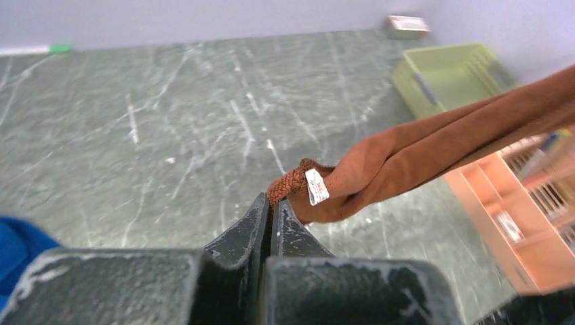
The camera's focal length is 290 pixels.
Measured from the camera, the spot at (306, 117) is 0.606 meters away.
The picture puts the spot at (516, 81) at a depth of 0.723 meters.
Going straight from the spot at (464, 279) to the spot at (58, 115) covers 0.755 meters.
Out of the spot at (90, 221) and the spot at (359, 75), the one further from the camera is the spot at (359, 75).
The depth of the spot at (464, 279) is 0.524 meters.
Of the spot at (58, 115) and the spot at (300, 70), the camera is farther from the spot at (300, 70).
